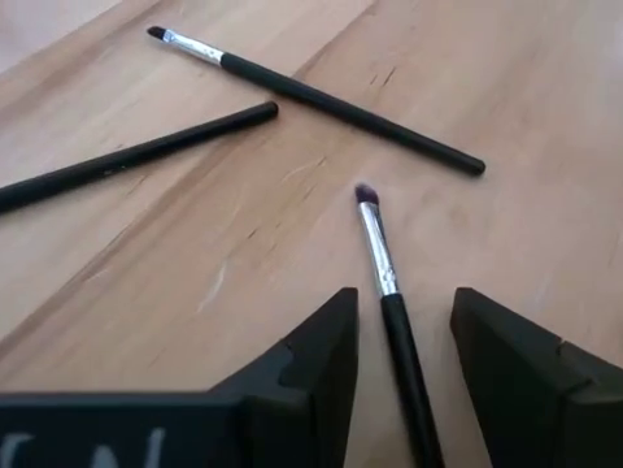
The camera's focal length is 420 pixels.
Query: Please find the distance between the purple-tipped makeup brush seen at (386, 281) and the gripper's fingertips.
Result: Around 0.010 m.
